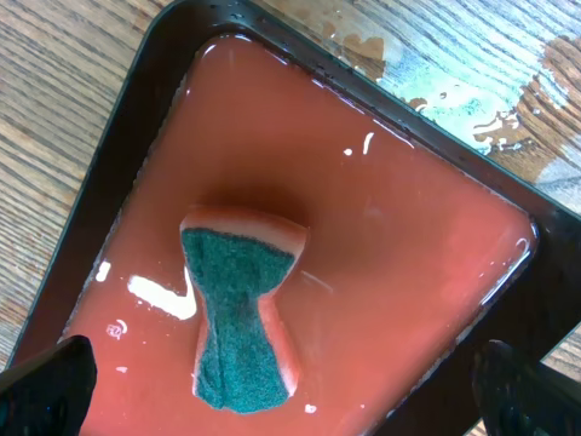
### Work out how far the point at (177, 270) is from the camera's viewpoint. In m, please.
0.194 m.

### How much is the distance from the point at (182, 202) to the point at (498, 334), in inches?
6.4 in.

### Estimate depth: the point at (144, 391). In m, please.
0.220 m.

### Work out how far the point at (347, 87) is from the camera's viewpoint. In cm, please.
16.6 cm.

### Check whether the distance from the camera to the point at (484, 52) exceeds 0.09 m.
Yes.

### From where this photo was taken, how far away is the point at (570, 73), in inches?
6.3 in.

